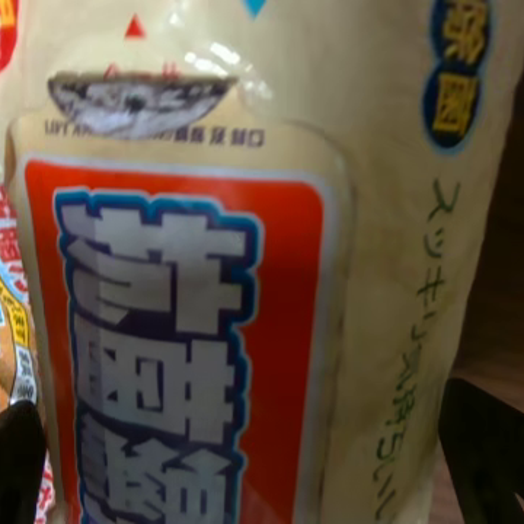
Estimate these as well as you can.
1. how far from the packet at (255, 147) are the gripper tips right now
0.06 metres
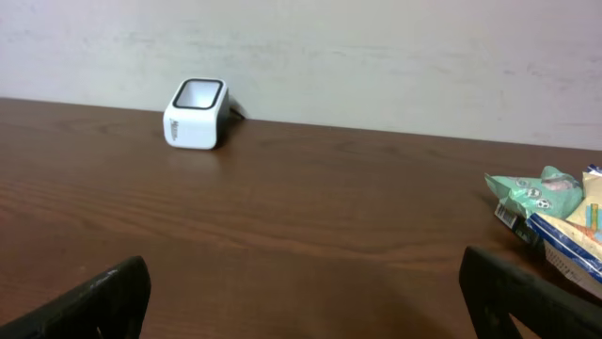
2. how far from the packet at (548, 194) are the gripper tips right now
0.38 metres
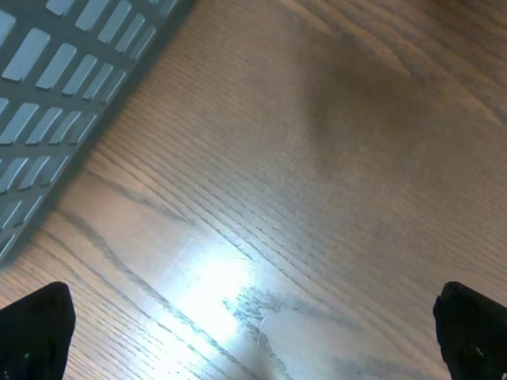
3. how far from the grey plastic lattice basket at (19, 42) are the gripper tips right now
0.15 metres
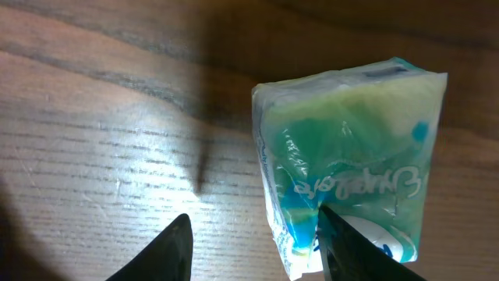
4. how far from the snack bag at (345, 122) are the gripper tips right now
0.05 metres
